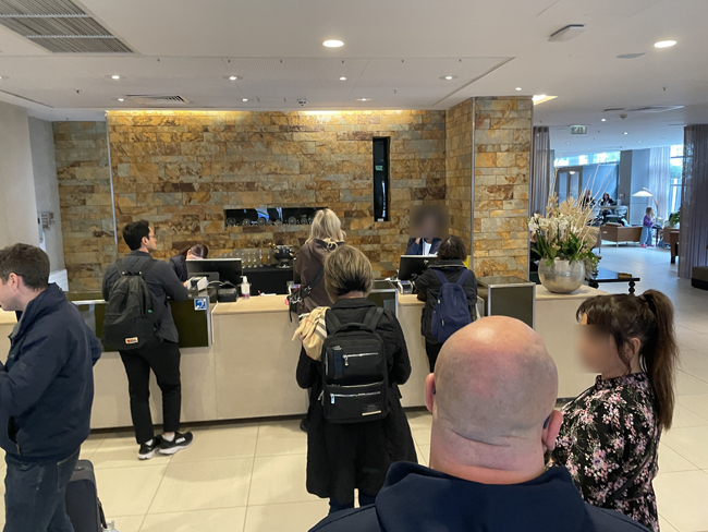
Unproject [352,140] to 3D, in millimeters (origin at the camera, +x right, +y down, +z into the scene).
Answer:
(-26, -2016, 8594)

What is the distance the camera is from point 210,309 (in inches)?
165

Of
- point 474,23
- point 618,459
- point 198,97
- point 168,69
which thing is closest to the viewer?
point 618,459

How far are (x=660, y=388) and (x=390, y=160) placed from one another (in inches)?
288

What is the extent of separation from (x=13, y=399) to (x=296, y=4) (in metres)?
2.72

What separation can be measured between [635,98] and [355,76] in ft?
14.3

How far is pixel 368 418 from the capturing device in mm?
2207

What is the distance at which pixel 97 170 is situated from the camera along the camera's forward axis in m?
9.44

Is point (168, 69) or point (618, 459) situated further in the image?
point (168, 69)

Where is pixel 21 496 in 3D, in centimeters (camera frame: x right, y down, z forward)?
(-126, 87, 203)

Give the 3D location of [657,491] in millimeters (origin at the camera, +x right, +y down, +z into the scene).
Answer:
(1875, 1390, 3314)

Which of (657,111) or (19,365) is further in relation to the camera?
(657,111)

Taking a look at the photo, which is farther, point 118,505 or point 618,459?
point 118,505

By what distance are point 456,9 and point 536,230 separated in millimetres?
1848

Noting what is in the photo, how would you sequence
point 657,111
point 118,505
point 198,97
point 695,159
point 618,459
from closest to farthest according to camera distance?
1. point 618,459
2. point 118,505
3. point 198,97
4. point 657,111
5. point 695,159

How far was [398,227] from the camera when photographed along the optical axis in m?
8.83

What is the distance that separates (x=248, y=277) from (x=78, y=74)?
11.3ft

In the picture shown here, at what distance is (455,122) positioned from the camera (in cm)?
806

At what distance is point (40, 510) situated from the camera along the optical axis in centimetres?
203

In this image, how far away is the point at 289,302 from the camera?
4.19 meters

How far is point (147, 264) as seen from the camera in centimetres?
352

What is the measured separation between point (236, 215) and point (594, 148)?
50.4 ft

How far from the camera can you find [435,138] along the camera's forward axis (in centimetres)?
863
